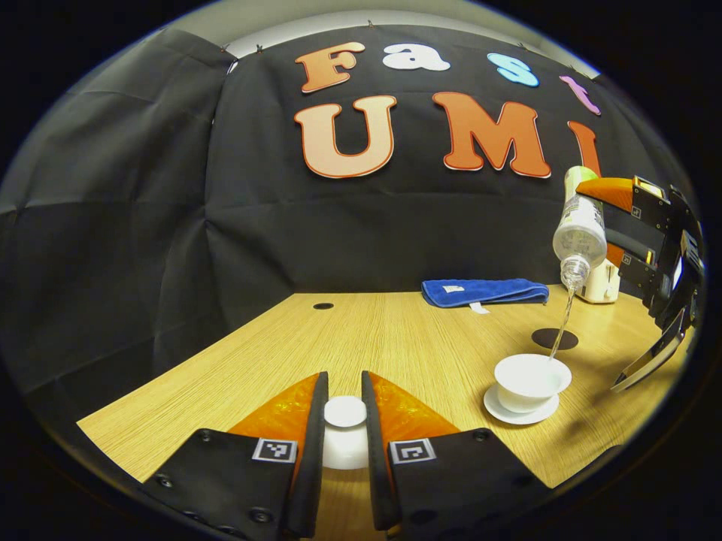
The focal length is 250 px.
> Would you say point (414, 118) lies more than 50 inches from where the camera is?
No
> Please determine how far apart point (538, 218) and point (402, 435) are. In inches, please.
About 30.6 inches
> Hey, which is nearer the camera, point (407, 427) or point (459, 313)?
Point (407, 427)
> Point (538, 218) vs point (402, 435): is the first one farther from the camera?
Yes
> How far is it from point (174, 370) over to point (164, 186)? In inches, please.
About 19.7 inches
